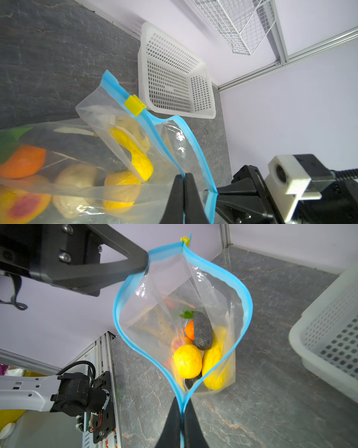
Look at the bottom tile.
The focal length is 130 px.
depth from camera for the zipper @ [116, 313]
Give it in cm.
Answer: 12.5cm
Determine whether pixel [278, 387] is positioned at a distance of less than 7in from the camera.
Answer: no
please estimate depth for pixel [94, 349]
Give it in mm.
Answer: 596mm
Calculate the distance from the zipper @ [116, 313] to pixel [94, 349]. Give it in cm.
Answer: 59.2cm
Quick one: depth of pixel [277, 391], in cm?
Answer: 26.0cm
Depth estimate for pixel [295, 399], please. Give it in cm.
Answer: 24.3cm
